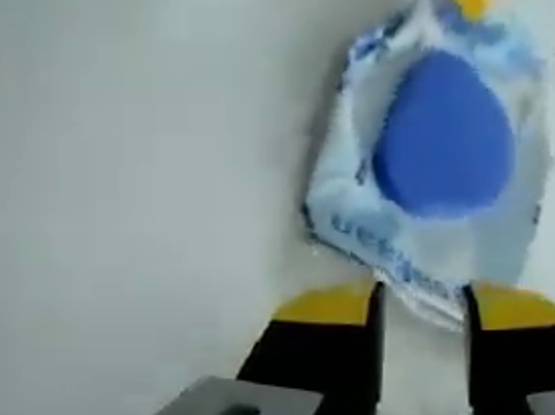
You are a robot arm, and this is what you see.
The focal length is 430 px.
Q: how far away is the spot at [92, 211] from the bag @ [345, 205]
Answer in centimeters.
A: 9.9
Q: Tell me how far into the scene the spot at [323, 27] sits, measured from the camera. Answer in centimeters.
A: 22.4
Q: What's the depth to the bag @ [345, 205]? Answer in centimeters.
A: 17.0
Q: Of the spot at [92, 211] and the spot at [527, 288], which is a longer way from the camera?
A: spot at [527, 288]
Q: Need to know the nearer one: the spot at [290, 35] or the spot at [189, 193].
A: spot at [189, 193]
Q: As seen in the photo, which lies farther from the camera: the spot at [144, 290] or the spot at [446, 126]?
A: spot at [446, 126]
